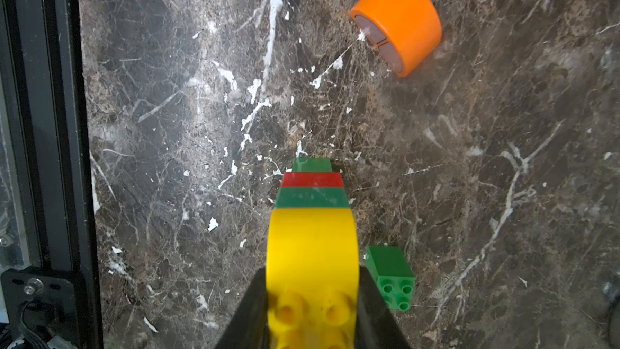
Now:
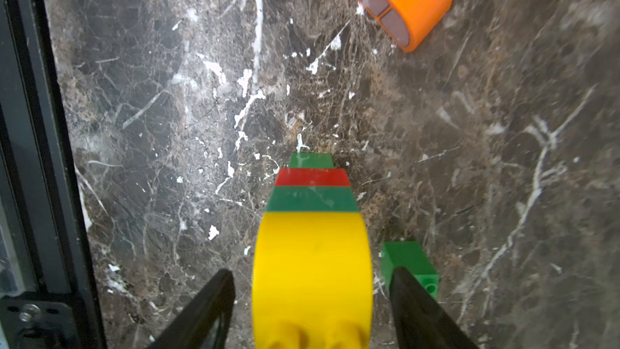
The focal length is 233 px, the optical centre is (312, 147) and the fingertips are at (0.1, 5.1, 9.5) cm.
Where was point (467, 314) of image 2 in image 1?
[441, 319]
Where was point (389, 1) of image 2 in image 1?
[385, 35]
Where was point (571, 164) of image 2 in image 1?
[540, 188]
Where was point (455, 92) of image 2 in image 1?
[441, 115]
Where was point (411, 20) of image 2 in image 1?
[404, 52]
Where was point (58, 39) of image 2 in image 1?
[87, 37]
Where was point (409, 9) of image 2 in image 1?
[402, 43]
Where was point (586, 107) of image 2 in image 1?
[555, 138]
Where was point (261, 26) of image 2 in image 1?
[272, 42]
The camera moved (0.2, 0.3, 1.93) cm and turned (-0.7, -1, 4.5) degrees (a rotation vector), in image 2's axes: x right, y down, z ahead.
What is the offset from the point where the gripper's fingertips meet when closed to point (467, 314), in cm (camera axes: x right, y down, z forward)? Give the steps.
In image 1: (441, 319)
Lens distortion: small
Corrected for the turn = (441, 319) rotated by (0.7, 1, -4.5) degrees = (458, 306)
Disparity in x = 458 - 467 = -9 px, too small to triangulate
Depth by eye ≈ 23.4 cm
Right of the camera ≈ 15.6 cm
Down from the camera ≈ 15.6 cm
From the fingertips = (right, down, depth) - fingertips = (15.6, 15.6, 23.4) - (0.1, 5.1, 9.5) = (15.5, 10.5, 13.9) cm
Between the fingers? no
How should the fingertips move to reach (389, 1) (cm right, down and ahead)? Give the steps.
In image 1: (385, 35)
Lens distortion: small
Corrected for the turn = (385, 35) rotated by (0.7, 1, -4.5) degrees = (381, 25)
Disparity in y = 25 - 1 = 24 px
Pixels from centre = 25 - 147 = -122 px
Depth = (focal length × move down - pixels from centre × move ahead) / disparity = (233 × 0.3 - (-122) × 1.93) / 24 = (69.9 - (-235.46)) / 24 = 305.36 / 24 = 12.7 cm
Right of the camera ≈ 4.2 cm
Down from the camera ≈ -7.4 cm
From the fingertips = (right, down, depth) - fingertips = (4.2, -7.4, 12.7) - (0.1, 5.1, 9.5) = (4.1, -12.5, 3.2) cm
Between the fingers? no
